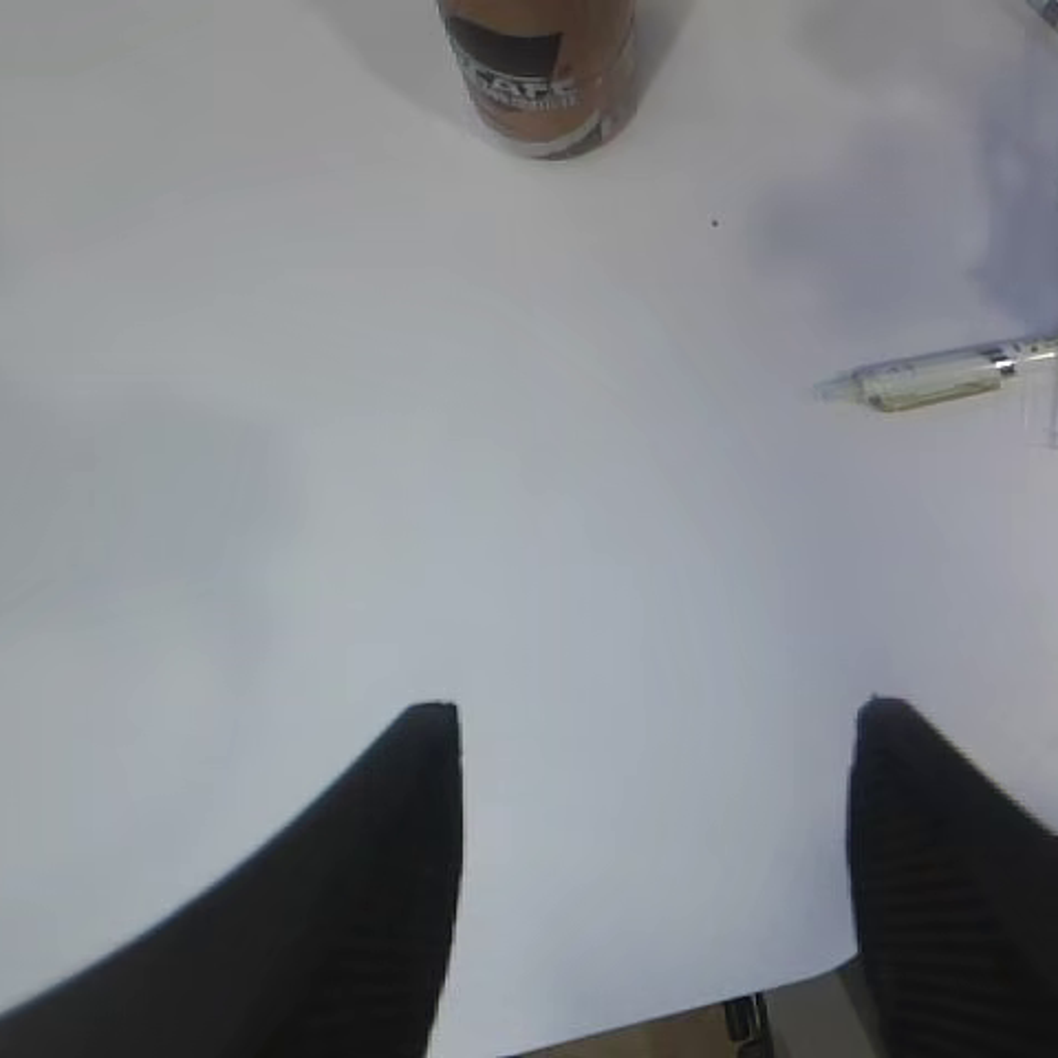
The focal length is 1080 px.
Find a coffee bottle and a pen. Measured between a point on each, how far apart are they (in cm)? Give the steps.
Coffee bottle: at (545, 65), depth ≈ 30.6 cm
Pen: at (909, 384), depth ≈ 36.7 cm
Offset in the image plane ≈ 14.4 cm
Depth offset = 36.7 - 30.6 = 6.1 cm
Distance = √(offset in the image plane² + depth offset²) = √(14.4² + 6.1²) = 15.6 cm
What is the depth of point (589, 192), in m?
0.379
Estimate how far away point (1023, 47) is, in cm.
38.1
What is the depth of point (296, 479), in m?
0.373
